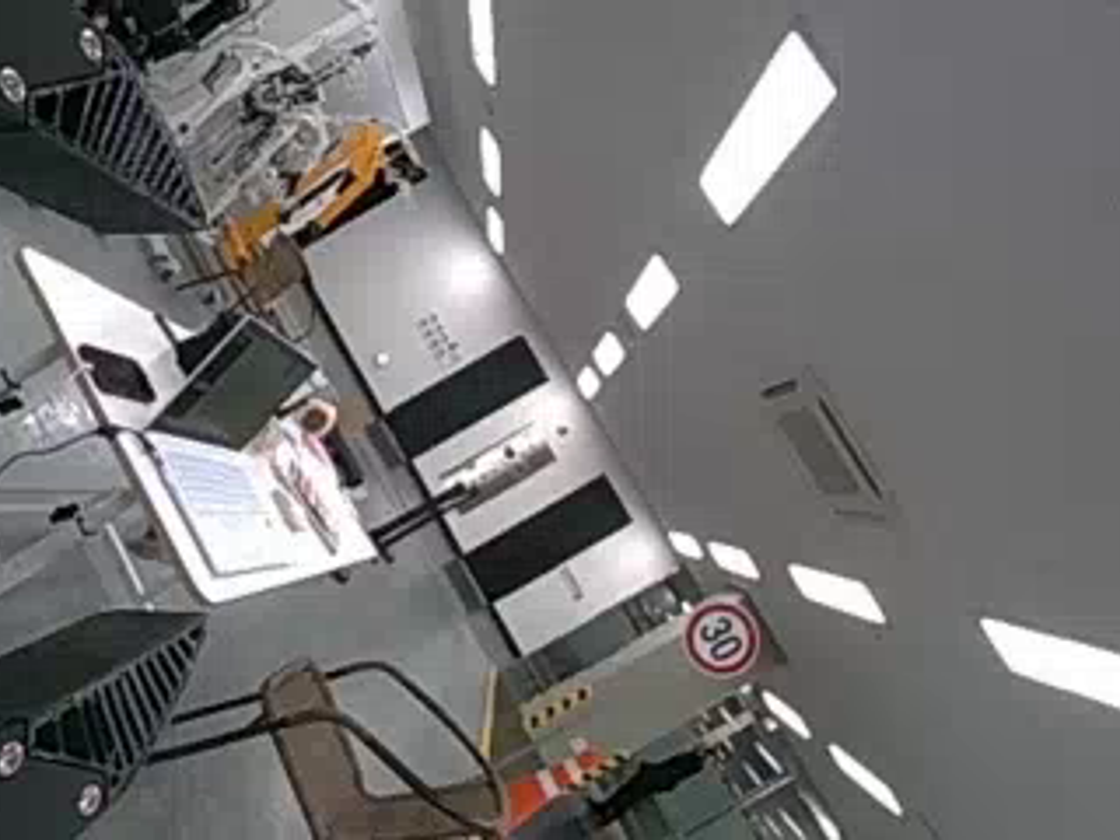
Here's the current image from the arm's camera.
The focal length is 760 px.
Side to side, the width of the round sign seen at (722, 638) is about 47 cm.
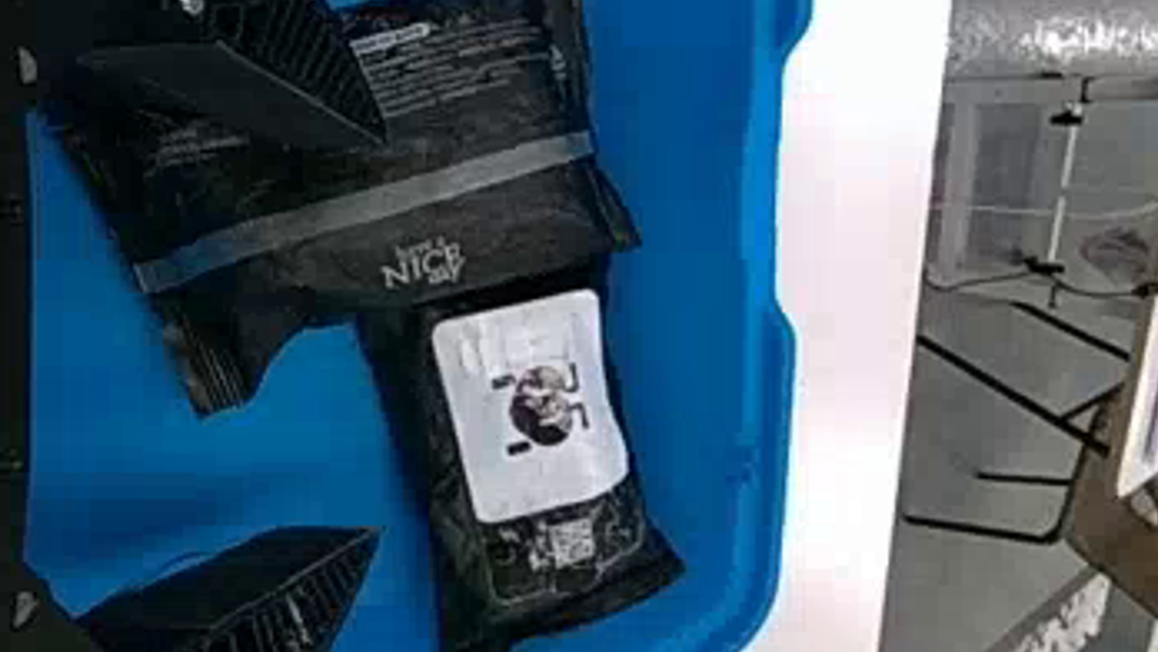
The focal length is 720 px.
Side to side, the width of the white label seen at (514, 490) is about 5 cm.
